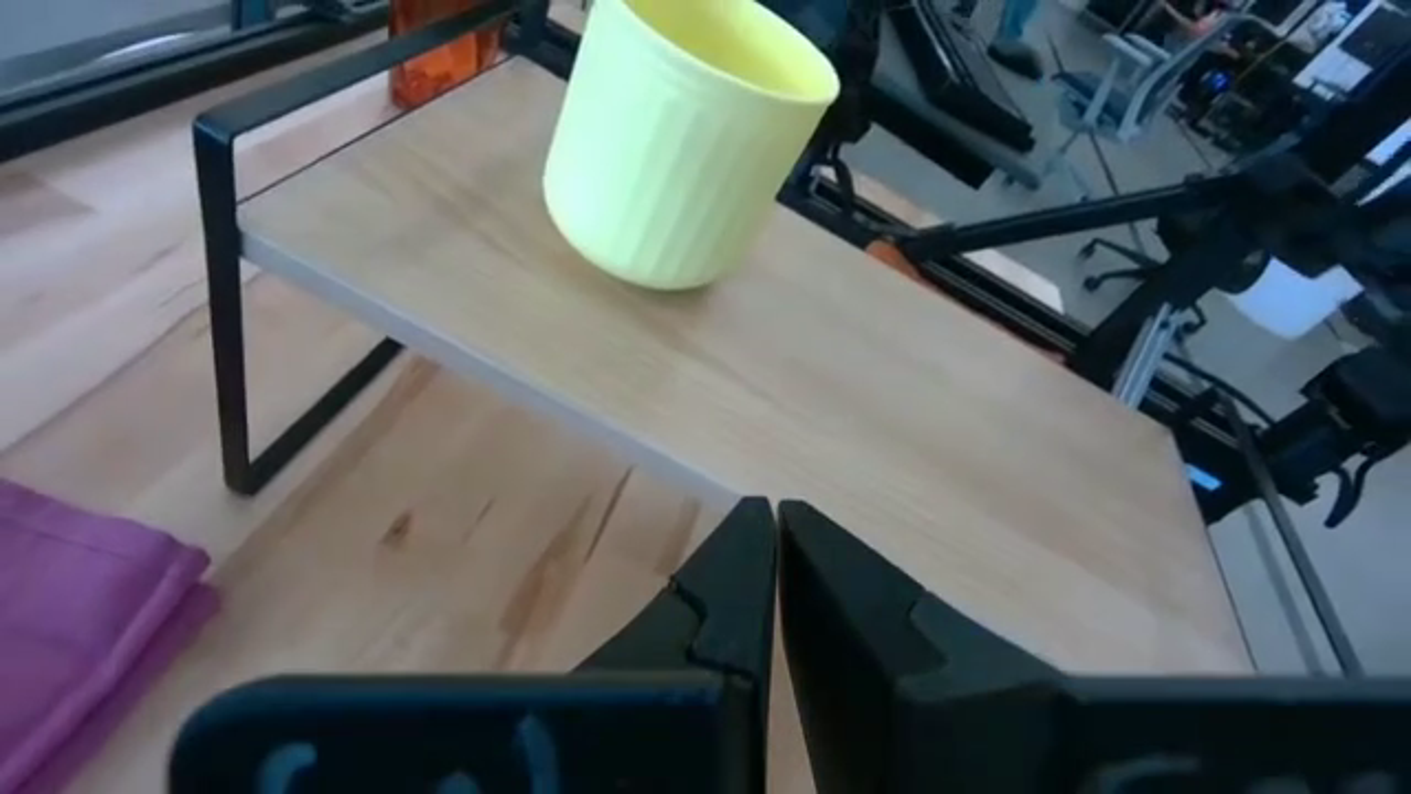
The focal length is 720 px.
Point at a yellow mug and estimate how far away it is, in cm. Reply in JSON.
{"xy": [702, 87], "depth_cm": 21.4}
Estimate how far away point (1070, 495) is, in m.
0.318
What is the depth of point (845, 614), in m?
0.069
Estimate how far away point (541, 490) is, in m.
0.398
